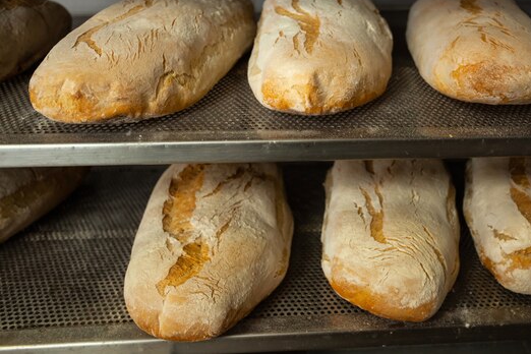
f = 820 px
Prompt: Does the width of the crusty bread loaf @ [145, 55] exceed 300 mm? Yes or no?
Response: No

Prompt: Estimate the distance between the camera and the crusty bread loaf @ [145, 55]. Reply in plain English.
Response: 776 mm from the camera.

